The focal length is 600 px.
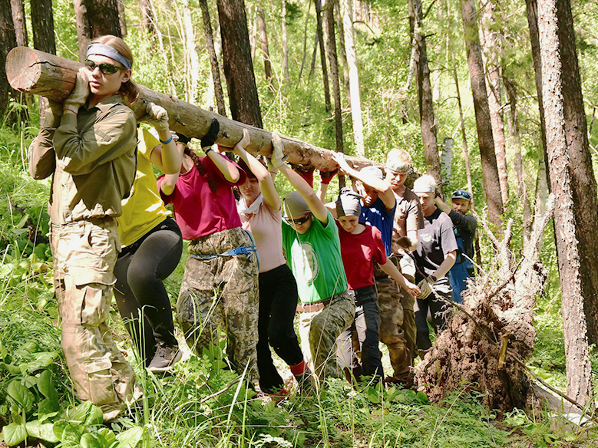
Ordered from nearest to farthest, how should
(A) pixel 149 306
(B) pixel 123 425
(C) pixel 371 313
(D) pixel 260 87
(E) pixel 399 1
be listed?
(B) pixel 123 425
(A) pixel 149 306
(C) pixel 371 313
(D) pixel 260 87
(E) pixel 399 1

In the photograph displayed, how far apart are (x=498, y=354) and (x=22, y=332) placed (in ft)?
12.5

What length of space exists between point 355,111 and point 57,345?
14.2 metres

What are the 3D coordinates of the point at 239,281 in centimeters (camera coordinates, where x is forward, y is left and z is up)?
(428, 43, -41)

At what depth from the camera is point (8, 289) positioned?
4.91 metres

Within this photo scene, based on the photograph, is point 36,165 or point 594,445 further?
point 594,445

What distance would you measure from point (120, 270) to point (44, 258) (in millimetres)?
2305

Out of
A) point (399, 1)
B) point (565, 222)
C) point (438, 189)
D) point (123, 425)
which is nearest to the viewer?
point (123, 425)

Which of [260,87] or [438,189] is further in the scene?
[260,87]

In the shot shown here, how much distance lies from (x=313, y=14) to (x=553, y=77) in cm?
2211

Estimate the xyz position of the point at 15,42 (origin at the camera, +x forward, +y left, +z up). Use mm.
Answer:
(9234, 4338, 2783)

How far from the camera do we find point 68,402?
358cm

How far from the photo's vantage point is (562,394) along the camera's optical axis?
4.77 m

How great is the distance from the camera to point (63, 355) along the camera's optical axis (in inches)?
152

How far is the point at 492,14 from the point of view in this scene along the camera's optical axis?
44.5ft

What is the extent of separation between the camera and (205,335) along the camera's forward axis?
428 centimetres

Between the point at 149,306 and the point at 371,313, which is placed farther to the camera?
the point at 371,313

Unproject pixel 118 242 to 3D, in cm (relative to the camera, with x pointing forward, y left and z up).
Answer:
(350, 105, -10)

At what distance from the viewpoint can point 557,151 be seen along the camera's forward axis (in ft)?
21.6

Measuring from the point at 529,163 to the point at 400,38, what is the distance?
7.36 m

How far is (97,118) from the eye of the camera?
331 cm

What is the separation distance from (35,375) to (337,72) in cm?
1317

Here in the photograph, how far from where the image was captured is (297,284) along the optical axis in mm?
5065
